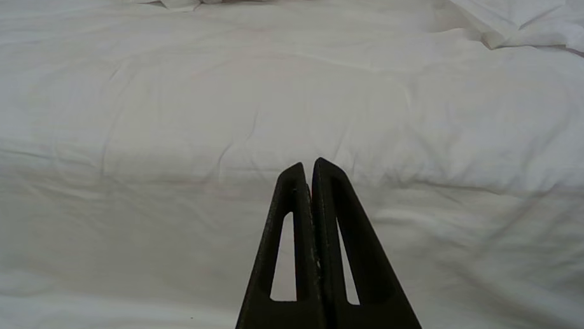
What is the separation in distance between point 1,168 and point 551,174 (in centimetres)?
51.5

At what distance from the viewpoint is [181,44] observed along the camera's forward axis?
49.9 centimetres

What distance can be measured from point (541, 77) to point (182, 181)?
1.327 feet

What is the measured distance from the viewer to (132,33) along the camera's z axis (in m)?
0.52

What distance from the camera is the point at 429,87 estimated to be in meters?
0.44

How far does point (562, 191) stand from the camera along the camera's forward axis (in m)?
0.39

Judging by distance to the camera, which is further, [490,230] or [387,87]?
[387,87]

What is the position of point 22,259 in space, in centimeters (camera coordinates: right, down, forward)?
(-30.5, 10.7, 44.5)

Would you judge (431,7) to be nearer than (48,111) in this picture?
No

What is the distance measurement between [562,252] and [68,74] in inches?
20.85

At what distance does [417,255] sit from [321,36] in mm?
305

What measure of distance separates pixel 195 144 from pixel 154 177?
5.0 centimetres

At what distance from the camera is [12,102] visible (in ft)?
1.28

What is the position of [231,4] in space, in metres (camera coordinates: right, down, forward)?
(-0.094, -0.245, 0.653)

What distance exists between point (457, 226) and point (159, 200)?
0.941 ft

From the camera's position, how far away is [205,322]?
18.30 inches

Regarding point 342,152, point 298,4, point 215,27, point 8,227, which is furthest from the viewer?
point 298,4

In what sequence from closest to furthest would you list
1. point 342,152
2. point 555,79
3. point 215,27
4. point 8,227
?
point 342,152, point 8,227, point 555,79, point 215,27

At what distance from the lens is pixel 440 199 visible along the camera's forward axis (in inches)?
15.48

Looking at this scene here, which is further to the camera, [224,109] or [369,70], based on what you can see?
[369,70]

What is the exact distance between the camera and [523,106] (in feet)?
1.40

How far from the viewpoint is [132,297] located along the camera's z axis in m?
0.47

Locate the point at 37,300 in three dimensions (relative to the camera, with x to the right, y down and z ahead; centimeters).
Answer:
(-30.7, 16.3, 47.1)
